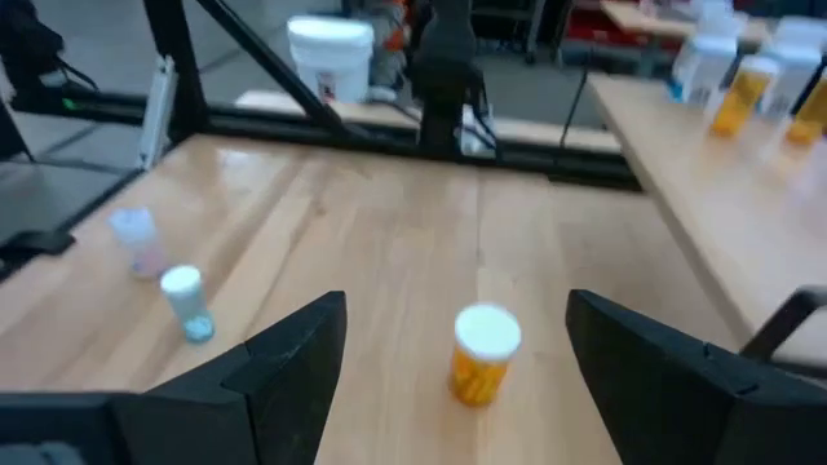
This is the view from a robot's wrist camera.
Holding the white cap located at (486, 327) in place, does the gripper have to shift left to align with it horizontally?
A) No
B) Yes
A)
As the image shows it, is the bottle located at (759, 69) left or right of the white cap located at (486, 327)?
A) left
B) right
B)
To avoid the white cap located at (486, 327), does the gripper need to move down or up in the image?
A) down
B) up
B)
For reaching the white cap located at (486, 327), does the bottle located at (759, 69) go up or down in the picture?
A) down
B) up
A)
